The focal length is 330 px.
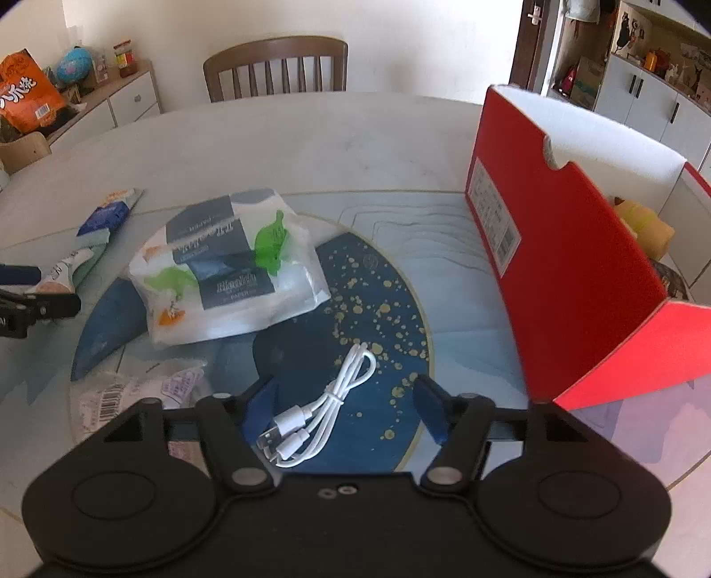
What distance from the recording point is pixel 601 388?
5.22 inches

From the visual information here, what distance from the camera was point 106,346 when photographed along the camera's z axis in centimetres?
18.4

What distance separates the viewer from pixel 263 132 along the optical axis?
0.357 m

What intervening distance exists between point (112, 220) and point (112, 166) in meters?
0.185

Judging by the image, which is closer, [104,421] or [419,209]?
[104,421]

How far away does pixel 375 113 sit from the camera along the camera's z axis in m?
0.391

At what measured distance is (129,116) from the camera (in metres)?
0.734

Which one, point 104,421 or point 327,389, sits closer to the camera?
point 104,421

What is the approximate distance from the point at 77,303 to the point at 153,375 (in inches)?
4.09

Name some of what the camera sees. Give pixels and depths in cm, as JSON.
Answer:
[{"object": "red box", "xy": [578, 276], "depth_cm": 12.5}, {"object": "barcoded bag", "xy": [133, 391], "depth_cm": 12.4}, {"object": "tissue pack", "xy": [227, 271], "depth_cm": 18.0}]

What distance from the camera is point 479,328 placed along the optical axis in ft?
0.642

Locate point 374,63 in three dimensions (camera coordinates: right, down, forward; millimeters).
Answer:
(88, -804, 891)

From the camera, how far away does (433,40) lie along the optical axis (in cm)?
81.1

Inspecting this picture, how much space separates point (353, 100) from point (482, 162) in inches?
11.35

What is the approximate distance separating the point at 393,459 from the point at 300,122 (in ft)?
1.277

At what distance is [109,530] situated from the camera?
0.107 ft

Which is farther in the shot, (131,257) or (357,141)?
(357,141)

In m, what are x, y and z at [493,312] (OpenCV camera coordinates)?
(0.095, 0.005, 0.203)
